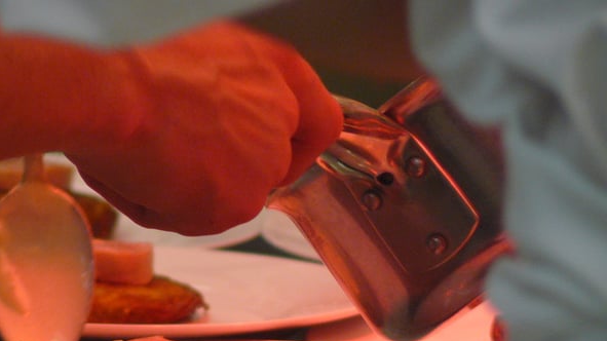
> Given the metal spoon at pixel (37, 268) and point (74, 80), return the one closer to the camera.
Point (74, 80)
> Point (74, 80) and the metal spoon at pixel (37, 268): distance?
14.8 cm
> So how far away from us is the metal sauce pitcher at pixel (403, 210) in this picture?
73.7 cm
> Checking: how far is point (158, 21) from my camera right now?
47.0 cm
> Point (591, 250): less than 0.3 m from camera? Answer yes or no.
No
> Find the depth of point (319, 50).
51.1 cm
